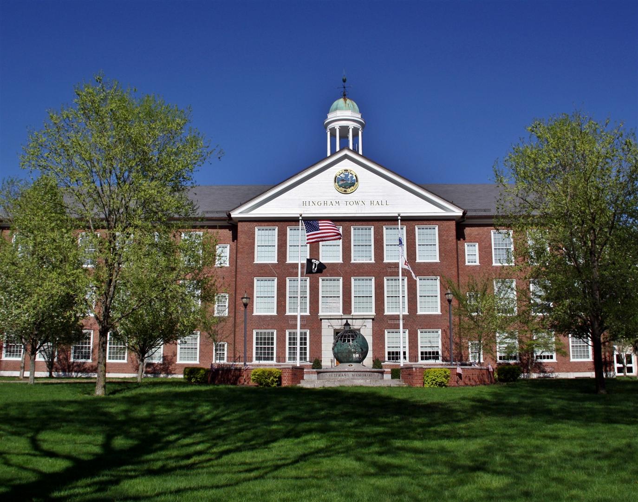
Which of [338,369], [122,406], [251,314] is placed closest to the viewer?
[122,406]

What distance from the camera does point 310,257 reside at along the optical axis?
1628 inches

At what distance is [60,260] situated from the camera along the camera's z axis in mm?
23328

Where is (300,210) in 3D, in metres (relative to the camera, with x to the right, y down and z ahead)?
(-1.18, -2.59, 41.91)

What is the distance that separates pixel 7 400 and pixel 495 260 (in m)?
30.8

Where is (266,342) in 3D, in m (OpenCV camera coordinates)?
(-3.27, 5.72, 40.75)

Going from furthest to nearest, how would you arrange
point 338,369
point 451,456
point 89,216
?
point 338,369, point 89,216, point 451,456

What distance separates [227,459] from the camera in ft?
40.9

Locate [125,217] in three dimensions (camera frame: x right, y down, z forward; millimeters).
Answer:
(-7247, -1262, 24375)

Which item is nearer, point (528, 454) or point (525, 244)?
point (528, 454)

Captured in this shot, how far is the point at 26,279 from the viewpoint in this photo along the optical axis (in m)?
22.8

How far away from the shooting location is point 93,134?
23.7 m

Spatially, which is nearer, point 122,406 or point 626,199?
point 122,406

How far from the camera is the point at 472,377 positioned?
94.4 feet

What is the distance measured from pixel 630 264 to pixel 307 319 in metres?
20.9

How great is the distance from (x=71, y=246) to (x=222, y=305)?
18.1 meters

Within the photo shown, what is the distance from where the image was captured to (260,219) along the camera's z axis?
41.8m

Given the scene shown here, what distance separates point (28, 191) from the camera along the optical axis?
99.7 feet

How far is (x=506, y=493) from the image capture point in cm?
978

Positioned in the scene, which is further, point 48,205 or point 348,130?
point 348,130

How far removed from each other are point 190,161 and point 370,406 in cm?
1150

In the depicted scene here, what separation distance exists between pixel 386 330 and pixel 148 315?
17573mm

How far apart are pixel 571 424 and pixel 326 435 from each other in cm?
634
